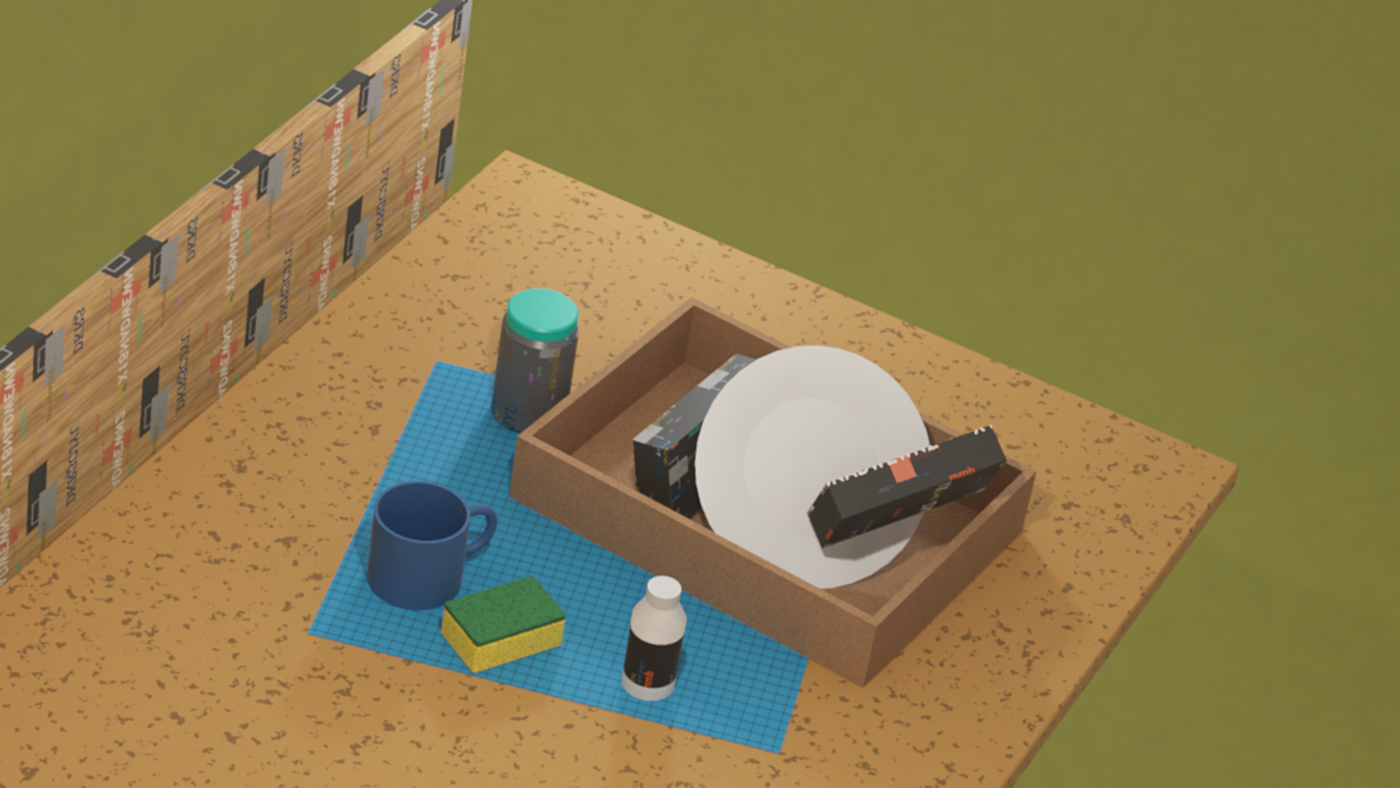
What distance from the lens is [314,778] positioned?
337.9cm

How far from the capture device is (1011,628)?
366.4 centimetres

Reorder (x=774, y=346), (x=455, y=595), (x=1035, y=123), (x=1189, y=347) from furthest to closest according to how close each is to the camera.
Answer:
(x=1035, y=123) → (x=1189, y=347) → (x=774, y=346) → (x=455, y=595)

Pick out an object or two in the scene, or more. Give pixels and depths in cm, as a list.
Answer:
- jar (534, 356): 372.8 cm
- box (906, 486): 358.5 cm

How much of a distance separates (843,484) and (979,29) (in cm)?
272.3

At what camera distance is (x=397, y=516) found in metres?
3.600

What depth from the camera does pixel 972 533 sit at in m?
3.646

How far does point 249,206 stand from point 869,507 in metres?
0.709

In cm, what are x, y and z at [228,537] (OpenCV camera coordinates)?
(-43.7, 13.3, 361.3)

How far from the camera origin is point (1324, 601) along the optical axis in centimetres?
518.3

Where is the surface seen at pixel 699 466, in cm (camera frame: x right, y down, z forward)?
(0.0, 6.8, 364.7)

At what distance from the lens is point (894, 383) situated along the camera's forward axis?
3.692 m

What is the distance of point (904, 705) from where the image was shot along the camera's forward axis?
3.558 metres

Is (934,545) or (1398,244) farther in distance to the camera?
(1398,244)

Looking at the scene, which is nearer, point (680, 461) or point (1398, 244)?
point (680, 461)

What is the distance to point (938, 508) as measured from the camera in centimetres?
378.3

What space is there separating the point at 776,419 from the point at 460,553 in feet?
1.110

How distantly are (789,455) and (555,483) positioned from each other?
0.729ft
